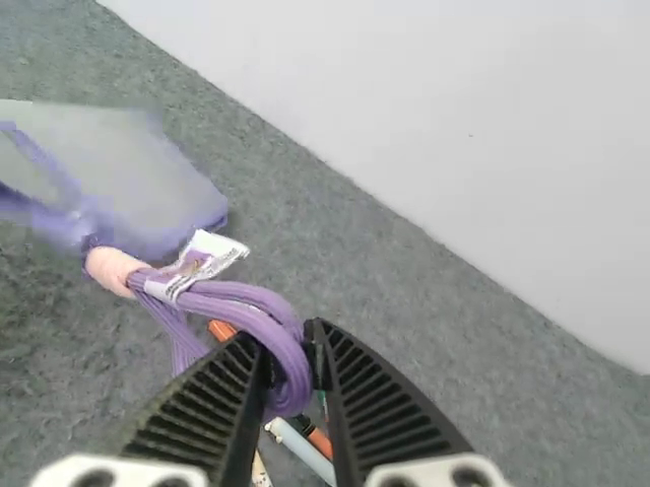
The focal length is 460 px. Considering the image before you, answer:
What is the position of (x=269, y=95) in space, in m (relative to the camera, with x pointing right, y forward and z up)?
(-0.074, 0.522, 0.169)

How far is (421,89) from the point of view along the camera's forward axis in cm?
46.6

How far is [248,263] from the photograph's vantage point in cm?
41.4

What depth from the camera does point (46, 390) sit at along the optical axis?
0.290m

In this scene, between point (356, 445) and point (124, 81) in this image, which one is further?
point (124, 81)

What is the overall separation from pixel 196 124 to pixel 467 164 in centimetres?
29.4

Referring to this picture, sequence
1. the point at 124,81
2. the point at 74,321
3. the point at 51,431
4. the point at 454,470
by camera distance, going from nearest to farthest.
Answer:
the point at 454,470, the point at 51,431, the point at 74,321, the point at 124,81

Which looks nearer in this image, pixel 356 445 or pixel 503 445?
pixel 356 445

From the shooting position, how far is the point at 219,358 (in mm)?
108

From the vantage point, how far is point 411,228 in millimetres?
553

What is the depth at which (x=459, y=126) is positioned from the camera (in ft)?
1.573

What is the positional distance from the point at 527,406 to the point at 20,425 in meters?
0.447

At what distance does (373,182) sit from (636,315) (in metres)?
0.365

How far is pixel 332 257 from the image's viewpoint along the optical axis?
0.467m

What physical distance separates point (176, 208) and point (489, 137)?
319 mm

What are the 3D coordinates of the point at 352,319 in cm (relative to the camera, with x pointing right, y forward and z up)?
(1.7, 43.6, -7.1)

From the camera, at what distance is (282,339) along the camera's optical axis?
118 mm

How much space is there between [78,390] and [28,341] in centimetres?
4.6

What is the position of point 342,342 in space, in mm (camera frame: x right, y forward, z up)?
(2, 117, -25)

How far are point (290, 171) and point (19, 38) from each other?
0.941 feet

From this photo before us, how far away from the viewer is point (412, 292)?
1.621ft

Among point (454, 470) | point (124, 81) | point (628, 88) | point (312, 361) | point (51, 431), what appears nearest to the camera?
point (454, 470)

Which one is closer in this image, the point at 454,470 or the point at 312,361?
the point at 454,470
